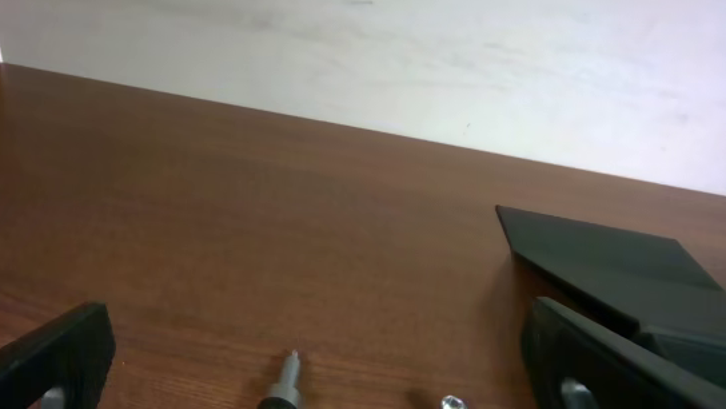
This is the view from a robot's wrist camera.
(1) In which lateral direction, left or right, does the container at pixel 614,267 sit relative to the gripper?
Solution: Looks like right.
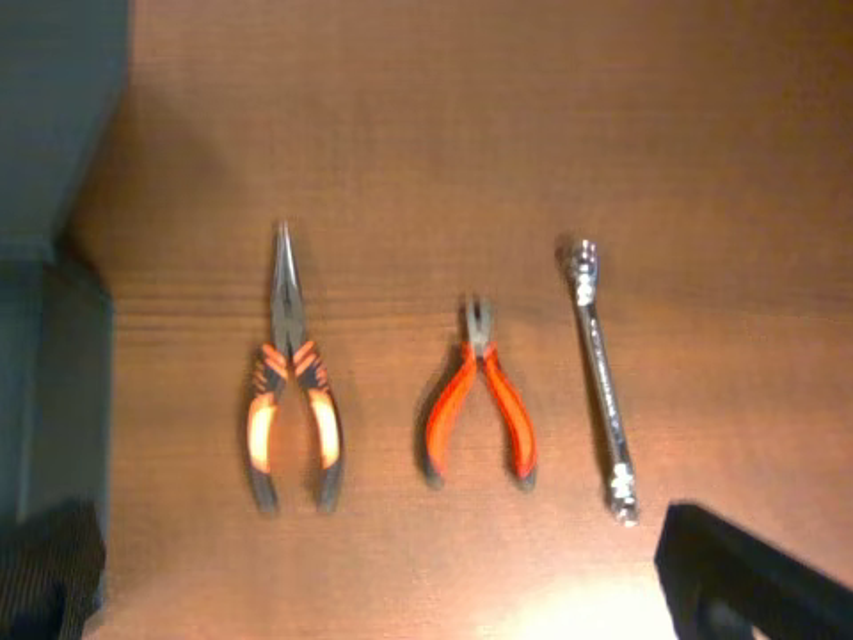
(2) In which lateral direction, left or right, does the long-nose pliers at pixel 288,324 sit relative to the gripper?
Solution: Looks like left.
